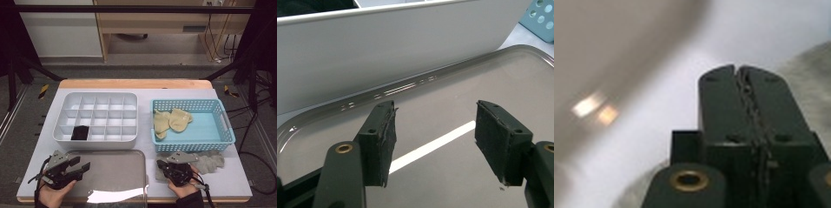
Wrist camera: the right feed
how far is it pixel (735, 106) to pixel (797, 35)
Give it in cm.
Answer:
Looks like 7.9 cm.
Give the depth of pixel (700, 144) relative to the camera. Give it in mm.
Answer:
85 mm or so.
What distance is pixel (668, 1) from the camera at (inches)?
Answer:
Approximately 6.8 in.
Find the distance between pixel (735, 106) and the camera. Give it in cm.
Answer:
Approximately 9.1 cm.
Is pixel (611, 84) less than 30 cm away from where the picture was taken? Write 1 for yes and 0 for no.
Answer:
1
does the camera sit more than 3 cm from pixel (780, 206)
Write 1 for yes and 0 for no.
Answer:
1
